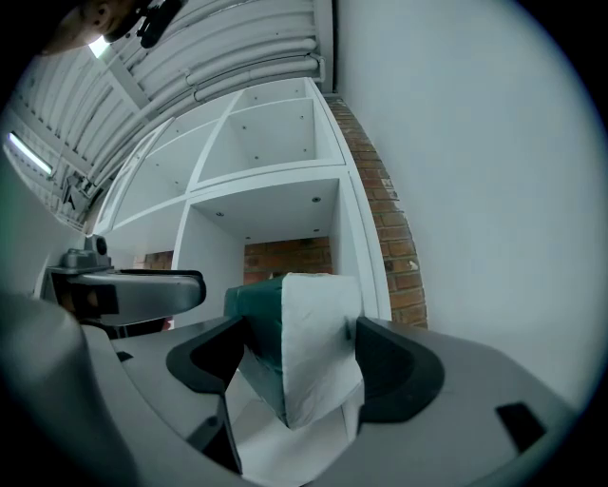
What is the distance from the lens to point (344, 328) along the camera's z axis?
77 millimetres

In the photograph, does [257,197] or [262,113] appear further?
[262,113]

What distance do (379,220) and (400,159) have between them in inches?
9.79

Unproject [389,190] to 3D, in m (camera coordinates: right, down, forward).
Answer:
(0.363, -0.229, 0.526)

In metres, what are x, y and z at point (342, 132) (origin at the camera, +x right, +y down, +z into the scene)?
(0.219, -0.630, 0.666)

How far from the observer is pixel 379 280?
5.79 inches

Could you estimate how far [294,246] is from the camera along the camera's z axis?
48.1 cm

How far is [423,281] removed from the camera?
1.326ft

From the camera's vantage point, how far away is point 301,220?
29.9 centimetres

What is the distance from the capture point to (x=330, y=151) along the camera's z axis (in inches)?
8.98

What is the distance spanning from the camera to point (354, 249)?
16.0cm

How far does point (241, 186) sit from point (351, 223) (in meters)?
0.168

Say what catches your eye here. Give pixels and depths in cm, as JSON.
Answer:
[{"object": "pack", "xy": [298, 347], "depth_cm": 6.4}]

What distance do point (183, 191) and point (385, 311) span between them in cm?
82.9

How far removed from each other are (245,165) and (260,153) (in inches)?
2.83

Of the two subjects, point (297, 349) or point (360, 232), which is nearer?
point (297, 349)

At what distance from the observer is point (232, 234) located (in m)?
0.332
